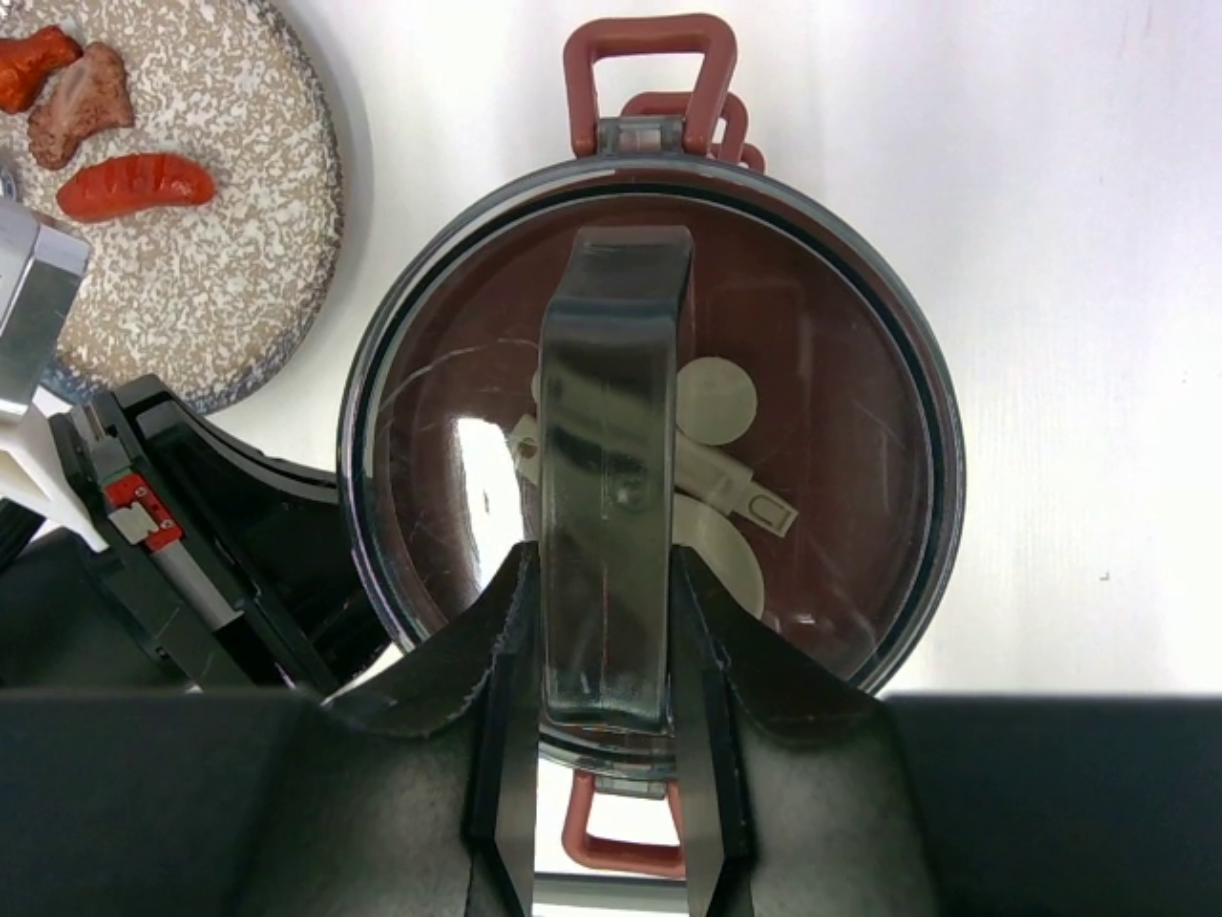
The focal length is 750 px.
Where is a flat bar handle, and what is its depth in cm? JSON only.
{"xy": [611, 381], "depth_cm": 12.4}
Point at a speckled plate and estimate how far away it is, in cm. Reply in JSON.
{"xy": [209, 268], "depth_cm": 43.6}
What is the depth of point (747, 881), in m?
0.07
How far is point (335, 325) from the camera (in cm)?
43.5
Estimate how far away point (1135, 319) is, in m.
0.36
